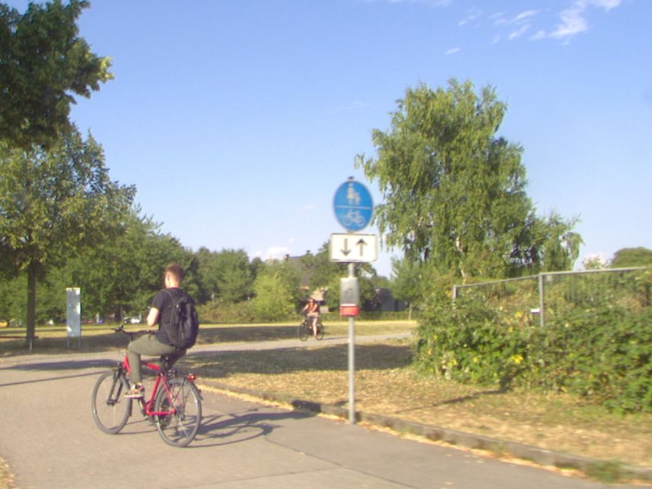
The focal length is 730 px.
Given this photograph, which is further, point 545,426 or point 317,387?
point 317,387

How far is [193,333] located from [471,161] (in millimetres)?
28067

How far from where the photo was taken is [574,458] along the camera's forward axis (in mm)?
6612

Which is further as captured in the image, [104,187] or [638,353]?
[104,187]

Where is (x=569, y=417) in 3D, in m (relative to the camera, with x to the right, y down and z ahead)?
(3.07, 2.15, 10.01)

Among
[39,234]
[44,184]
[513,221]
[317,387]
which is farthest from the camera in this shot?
[513,221]

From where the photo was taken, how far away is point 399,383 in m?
14.2

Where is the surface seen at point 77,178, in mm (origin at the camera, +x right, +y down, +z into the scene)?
(-9033, -2379, 25856)

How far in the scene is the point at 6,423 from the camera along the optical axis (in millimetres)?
8728

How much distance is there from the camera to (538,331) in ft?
39.7

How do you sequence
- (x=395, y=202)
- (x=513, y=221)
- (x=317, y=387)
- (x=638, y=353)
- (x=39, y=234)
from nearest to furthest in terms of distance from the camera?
(x=638, y=353) → (x=317, y=387) → (x=39, y=234) → (x=513, y=221) → (x=395, y=202)

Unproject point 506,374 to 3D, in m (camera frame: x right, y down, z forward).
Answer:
(3.03, 2.16, 13.22)

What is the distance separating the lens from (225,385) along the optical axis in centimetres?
1185

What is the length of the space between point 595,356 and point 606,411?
199 centimetres

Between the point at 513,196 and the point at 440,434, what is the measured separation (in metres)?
30.1

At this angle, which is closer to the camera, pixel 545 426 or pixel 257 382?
pixel 545 426

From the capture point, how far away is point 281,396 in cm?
1069

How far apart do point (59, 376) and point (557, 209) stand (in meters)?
27.1

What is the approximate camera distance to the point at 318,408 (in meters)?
9.50

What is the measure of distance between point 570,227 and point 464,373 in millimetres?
23271

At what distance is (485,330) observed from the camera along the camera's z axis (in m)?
14.2

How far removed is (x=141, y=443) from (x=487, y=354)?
30.2 feet

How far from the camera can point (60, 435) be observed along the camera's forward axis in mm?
7963
